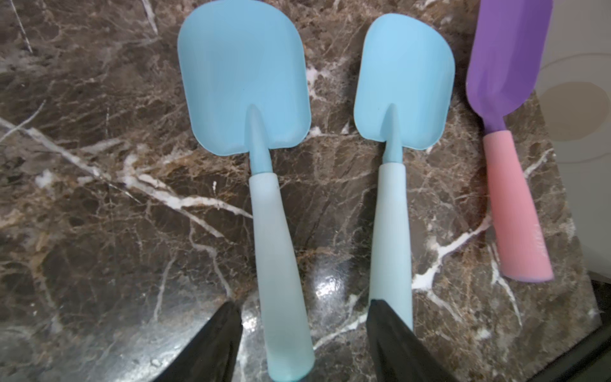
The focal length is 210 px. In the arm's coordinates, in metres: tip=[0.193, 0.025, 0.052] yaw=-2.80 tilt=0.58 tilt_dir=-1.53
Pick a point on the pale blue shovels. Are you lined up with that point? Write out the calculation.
Pale blue shovels: pixel (244, 82)
Spot straight below the gripper: (298, 293)
Gap right in the picture ≈ -0.033 m
Gap up in the picture ≈ 0.113 m
Picture right, in the arm's axes = (cos(yaw), sin(yaw)) = (cos(-2.80), sin(-2.80)) = (-0.942, -0.335)
Picture up, in the arm's axes = (-sin(yaw), cos(yaw)) = (0.335, -0.942)
Move = gap right · picture right + gap up · picture up = -0.033 · (-0.942, -0.335) + 0.113 · (0.335, -0.942) = (0.069, -0.095) m
Goal = tip + move = (0.193, 0.025) + (0.069, -0.095) = (0.262, -0.070) m
Distance to move = √(0.069² + (-0.095)²) = 0.117 m
Lined up (within 0.02 m)? 0.117 ≥ 0.02, so no
